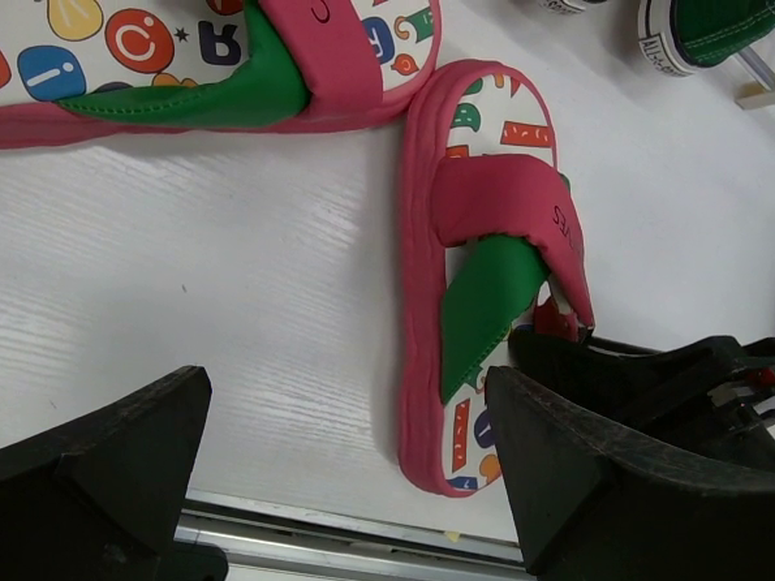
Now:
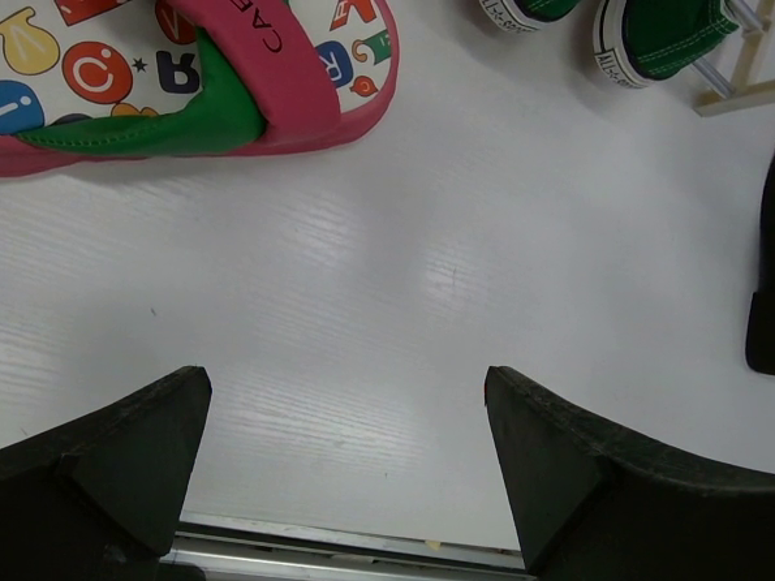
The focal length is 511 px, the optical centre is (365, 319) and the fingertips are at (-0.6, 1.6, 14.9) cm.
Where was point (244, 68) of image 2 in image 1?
[291, 37]
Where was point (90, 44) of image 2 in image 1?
[133, 12]
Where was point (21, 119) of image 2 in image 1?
[63, 85]
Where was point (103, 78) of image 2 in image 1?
[145, 47]
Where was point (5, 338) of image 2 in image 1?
[37, 309]
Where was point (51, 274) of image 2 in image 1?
[84, 246]
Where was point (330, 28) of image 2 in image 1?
[373, 3]
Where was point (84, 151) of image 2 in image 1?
[124, 120]
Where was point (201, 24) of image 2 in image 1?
out of view
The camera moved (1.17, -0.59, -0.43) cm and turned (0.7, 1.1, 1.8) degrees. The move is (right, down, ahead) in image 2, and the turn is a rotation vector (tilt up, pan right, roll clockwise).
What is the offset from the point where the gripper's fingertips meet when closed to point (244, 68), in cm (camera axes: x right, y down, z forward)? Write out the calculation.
Same point in image 1: (291, 37)
Lens distortion: small
Without the rotation = (291, 37) rotated by (-0.7, -1.1, -1.8) degrees = (273, 47)
Disparity in x = 273 - 244 = 29 px
Pixels from centre = 273 - 365 = -92 px
Depth = (focal length × move right - pixels from centre × move ahead) / disparity = (511 × 1.17 - (-92) × (-0.43)) / 29 = (597.87 - 39.56) / 29 = 558.31 / 29 = 19.3 cm
Right of the camera = (x - centre x) × depth / focal length = (244 - 365) × 19.3 / 511 = -4.6 cm
Down from the camera = (y - centre y) × depth / focal length = (68 - 319) × 19.3 / 511 = -9.5 cm
From the fingertips = (right, down, depth) - fingertips = (-4.6, -9.5, 19.3) - (-0.6, 1.6, 14.9) = (-4.0, -11.1, 4.4) cm
Between the fingers? no
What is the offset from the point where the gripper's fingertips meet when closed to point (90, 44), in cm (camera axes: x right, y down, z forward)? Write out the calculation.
Same point in image 1: (133, 12)
Lens distortion: small
Without the rotation = (133, 12) rotated by (-0.7, -1.1, -1.8) degrees = (113, 25)
Disparity in x = 113 - 90 = 23 px
Pixels from centre = 113 - 365 = -252 px
Depth = (focal length × move right - pixels from centre × move ahead) / disparity = (511 × 1.17 - (-252) × (-0.43)) / 23 = (597.87 - 108.36) / 23 = 489.51 / 23 = 21.3 cm
Right of the camera ≈ -11.6 cm
Down from the camera ≈ -11.6 cm
From the fingertips = (right, down, depth) - fingertips = (-11.6, -11.6, 21.3) - (-0.6, 1.6, 14.9) = (-11.0, -13.2, 6.4) cm
Between the fingers? no
